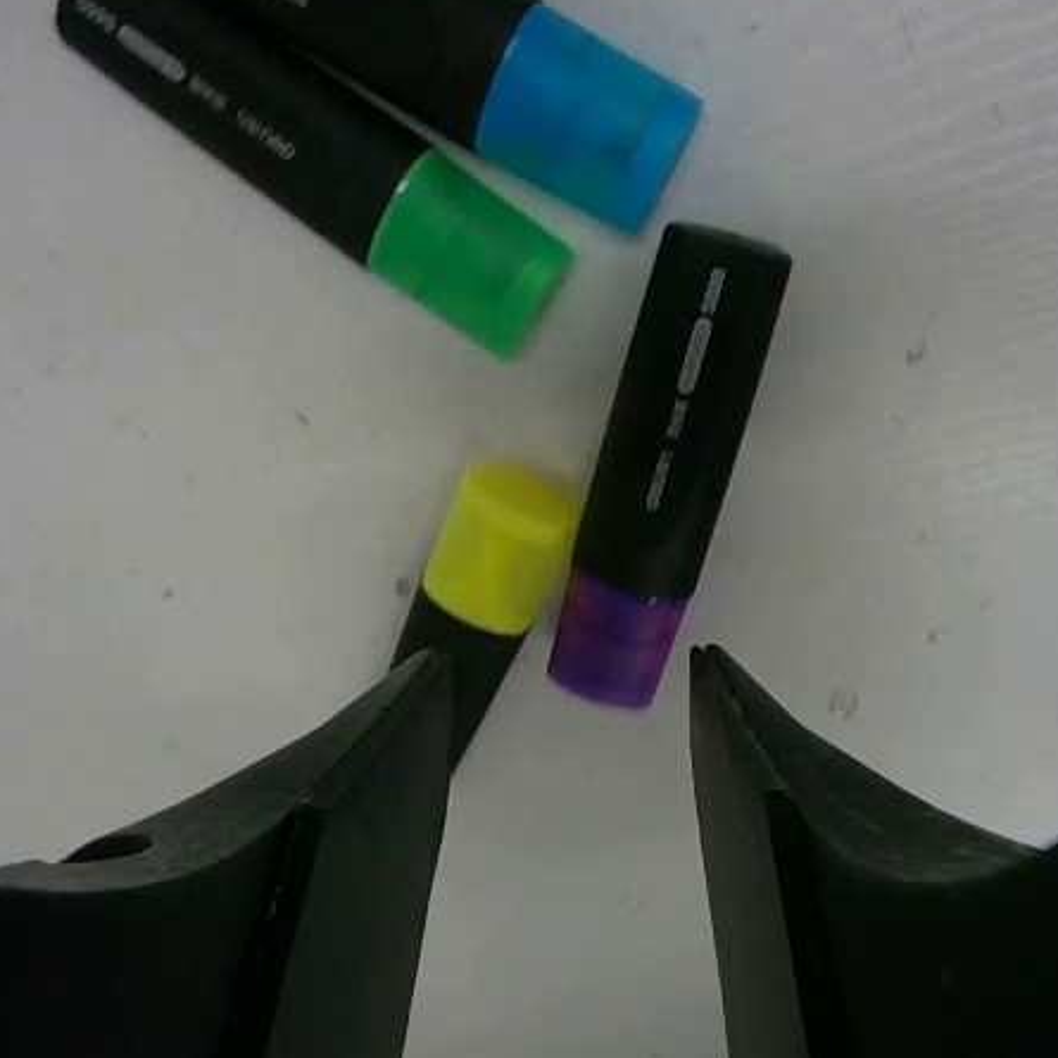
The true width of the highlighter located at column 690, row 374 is 1.0 in.
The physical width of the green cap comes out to 1.3 in.
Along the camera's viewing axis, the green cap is 6.7 in out.
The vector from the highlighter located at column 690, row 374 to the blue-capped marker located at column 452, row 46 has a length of 2.7 in.
